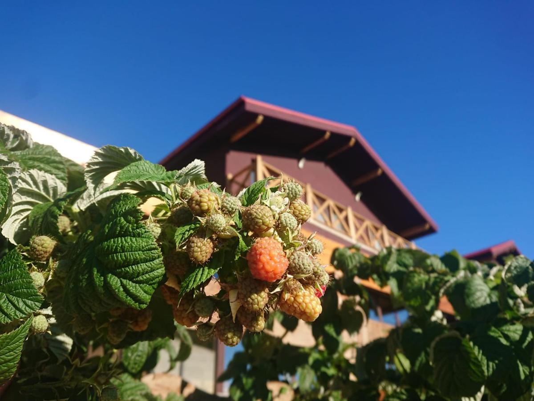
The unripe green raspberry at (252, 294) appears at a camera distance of 28.8 centimeters.
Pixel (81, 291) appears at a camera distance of 29.5 centimeters.
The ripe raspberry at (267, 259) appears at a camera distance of 28.3 centimeters.
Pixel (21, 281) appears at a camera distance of 29.9 centimeters.
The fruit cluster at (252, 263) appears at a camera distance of 28.4 centimeters.
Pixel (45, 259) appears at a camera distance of 31.6 centimeters.
